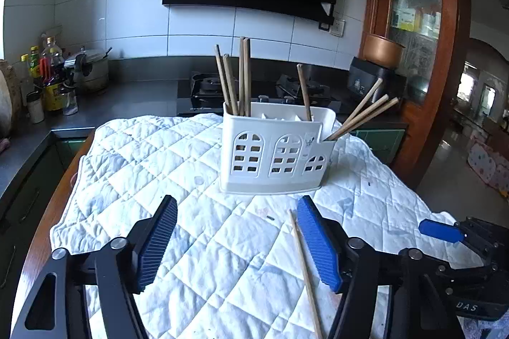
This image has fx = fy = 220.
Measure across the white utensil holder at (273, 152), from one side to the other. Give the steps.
Actual size: about 15.5 cm
Edge pixels: (275, 194), (280, 104)
Size in the image = sqrt((280 - 275)^2 + (194 - 104)^2) = 90 px
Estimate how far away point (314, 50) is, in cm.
115.6
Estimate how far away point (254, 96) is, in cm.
91.3
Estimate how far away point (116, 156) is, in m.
0.416
